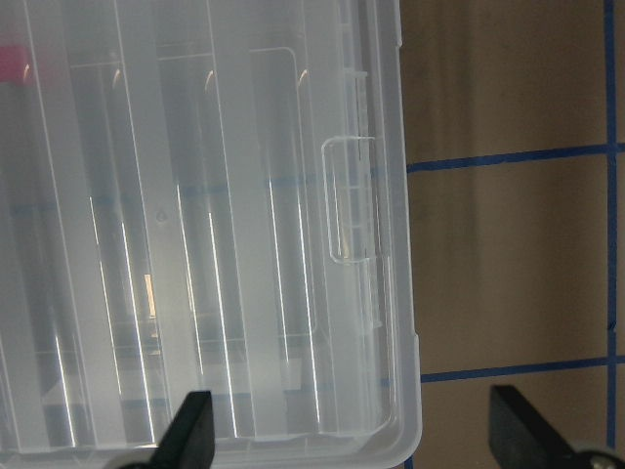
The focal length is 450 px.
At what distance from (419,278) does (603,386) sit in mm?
251

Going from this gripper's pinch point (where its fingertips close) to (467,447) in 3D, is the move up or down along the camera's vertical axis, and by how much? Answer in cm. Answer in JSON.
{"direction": "down", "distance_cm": 19.4}

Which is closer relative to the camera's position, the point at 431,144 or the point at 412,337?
the point at 412,337

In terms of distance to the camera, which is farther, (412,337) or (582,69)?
(582,69)

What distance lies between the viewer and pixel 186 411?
0.428 feet

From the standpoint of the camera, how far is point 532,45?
466mm

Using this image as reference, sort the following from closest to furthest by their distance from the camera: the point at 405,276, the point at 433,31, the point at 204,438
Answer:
the point at 204,438, the point at 405,276, the point at 433,31

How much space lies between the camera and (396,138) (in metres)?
0.304

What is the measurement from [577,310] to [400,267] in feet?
1.009

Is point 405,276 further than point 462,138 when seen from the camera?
No

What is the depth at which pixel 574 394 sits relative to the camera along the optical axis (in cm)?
52.2

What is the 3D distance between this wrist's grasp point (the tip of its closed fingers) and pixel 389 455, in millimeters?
217

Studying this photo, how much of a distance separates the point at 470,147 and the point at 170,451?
446 mm

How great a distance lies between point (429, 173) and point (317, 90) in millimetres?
206

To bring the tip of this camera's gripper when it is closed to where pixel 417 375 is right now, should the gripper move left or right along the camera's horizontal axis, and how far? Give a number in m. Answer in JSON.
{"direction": "right", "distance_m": 0.063}

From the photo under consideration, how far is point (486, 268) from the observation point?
1.645 feet

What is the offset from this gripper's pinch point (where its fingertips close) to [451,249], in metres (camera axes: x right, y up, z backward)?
(0.139, 0.041, -0.338)

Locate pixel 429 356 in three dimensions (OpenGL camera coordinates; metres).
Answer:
(0.130, -0.138, -0.517)

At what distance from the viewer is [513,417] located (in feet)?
0.416

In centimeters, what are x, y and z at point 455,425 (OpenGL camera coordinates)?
(16.4, -22.3, -52.9)

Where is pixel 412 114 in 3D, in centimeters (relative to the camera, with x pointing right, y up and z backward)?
(10.3, 12.6, -47.7)

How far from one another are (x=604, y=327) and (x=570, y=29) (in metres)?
0.326

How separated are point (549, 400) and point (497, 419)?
46.1cm

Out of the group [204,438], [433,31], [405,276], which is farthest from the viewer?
[433,31]

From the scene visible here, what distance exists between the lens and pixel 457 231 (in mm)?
495

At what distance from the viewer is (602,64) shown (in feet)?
1.539

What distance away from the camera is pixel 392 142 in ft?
0.995
